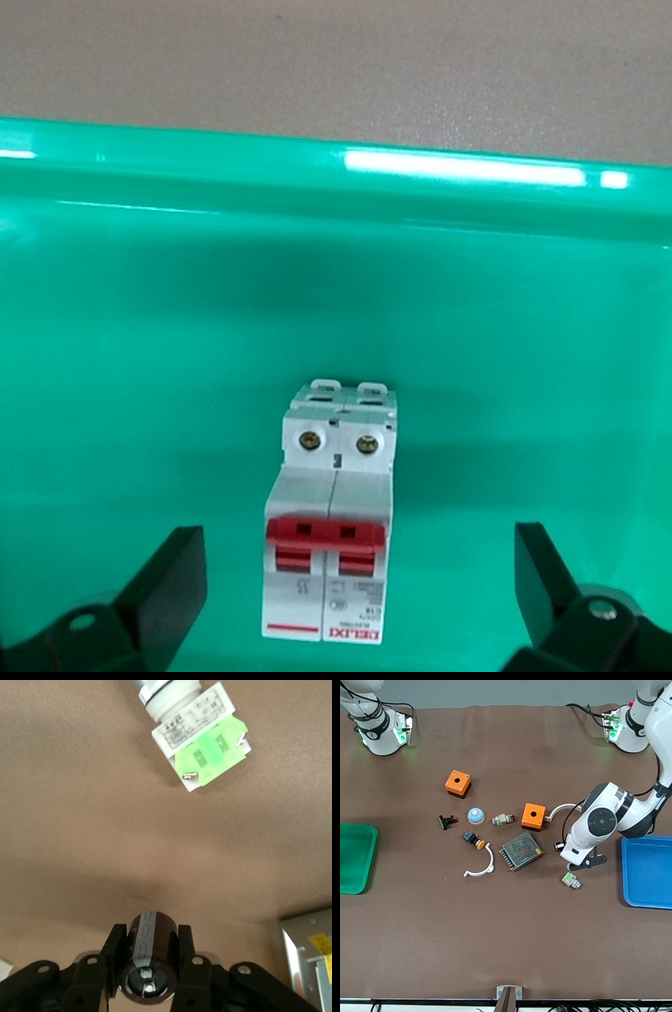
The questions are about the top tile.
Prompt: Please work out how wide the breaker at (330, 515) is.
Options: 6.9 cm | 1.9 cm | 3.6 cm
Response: 3.6 cm

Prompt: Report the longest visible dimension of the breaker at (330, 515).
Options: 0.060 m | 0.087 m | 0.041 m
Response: 0.087 m

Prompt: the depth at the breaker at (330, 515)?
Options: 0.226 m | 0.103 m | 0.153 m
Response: 0.153 m

